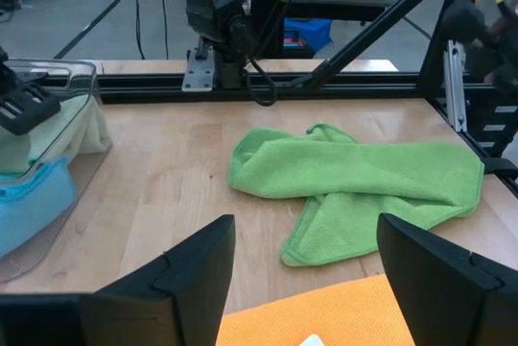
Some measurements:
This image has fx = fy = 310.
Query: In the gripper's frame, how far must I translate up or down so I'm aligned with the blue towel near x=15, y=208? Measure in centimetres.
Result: Down: 7.1 centimetres.
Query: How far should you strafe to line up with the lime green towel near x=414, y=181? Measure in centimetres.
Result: Right: 15.5 centimetres.
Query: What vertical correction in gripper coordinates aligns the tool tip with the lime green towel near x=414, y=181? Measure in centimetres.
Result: Down: 8.1 centimetres.
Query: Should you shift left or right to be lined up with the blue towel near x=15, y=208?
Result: Left.
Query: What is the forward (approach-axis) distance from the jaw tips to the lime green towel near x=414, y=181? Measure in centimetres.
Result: Roughly 26.0 centimetres.
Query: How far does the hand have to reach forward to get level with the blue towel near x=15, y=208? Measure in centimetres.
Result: Roughly 16.3 centimetres.
